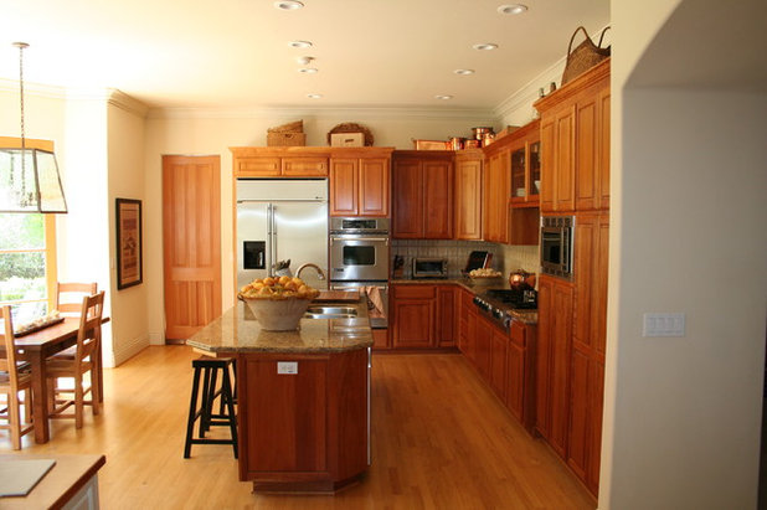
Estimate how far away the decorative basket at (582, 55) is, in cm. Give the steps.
Endpoints: (609, 25), (561, 85)
Real span ≈ 44.5 cm
Span in the image = √((609 - 561)² + (85 - 25)²) = 77 px
Focal length ≈ 560 px
Depth = focal length × real span / span in the image = 560 × 44.5 / 77 = 323.6 cm
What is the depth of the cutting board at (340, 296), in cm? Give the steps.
Endpoints: (315, 297), (361, 298)
Real span ≈ 38.4 cm
Span in the image = √((361 - 315)² + (298 - 297)²) = 46 px
Depth = focal length × real span / span in the image = 560 × 38.4 / 46 = 467.5 cm
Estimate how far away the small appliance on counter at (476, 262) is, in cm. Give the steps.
Endpoints: (463, 271), (492, 254)
Real span ≈ 40.5 cm
Span in the image = √((492 - 463)² + (271 - 254)²) = 34 px
Depth = focal length × real span / span in the image = 560 × 40.5 / 34 = 667.1 cm
